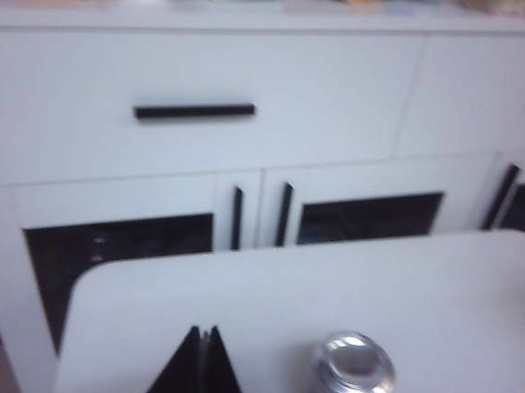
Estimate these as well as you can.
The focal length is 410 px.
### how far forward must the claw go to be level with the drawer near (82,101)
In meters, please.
0.397 meters

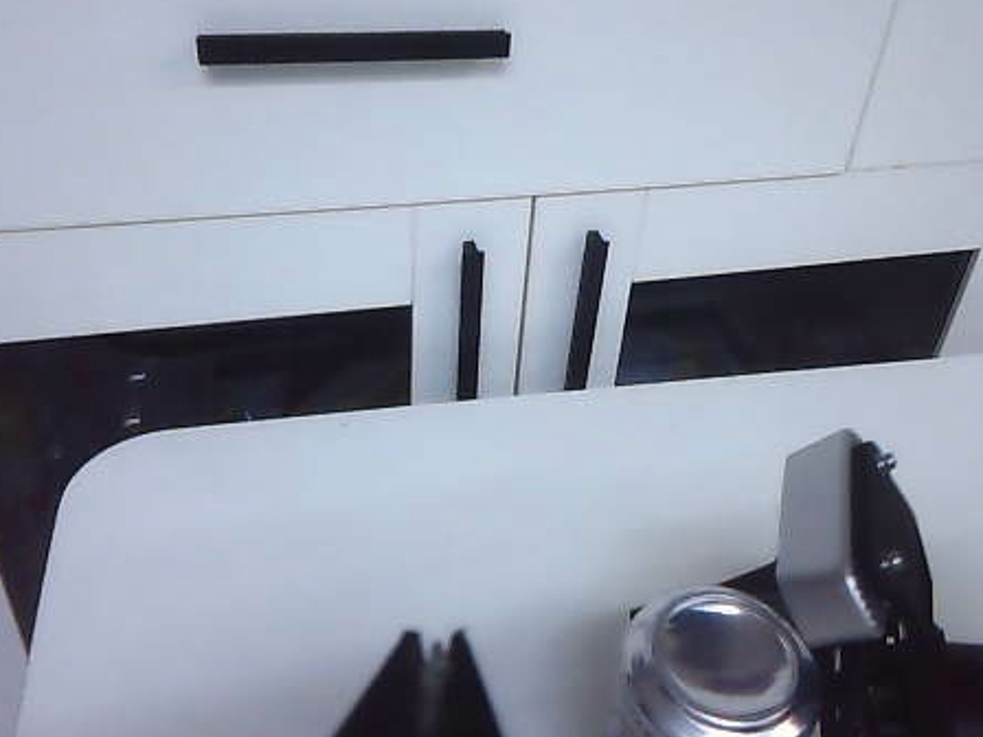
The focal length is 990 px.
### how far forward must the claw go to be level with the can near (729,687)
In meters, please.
0.154 meters

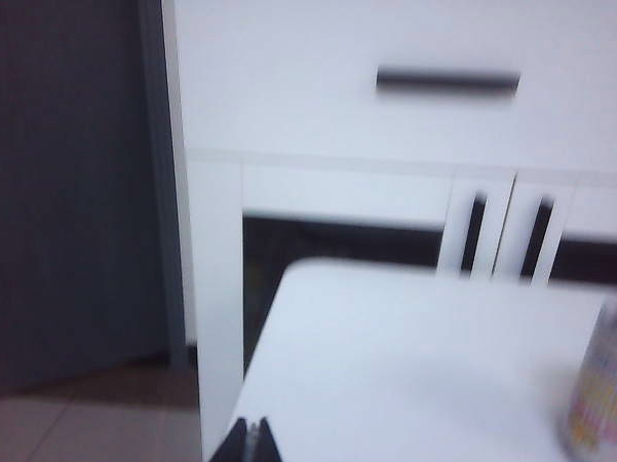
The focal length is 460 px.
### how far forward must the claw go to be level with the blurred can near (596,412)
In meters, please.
0.142 meters

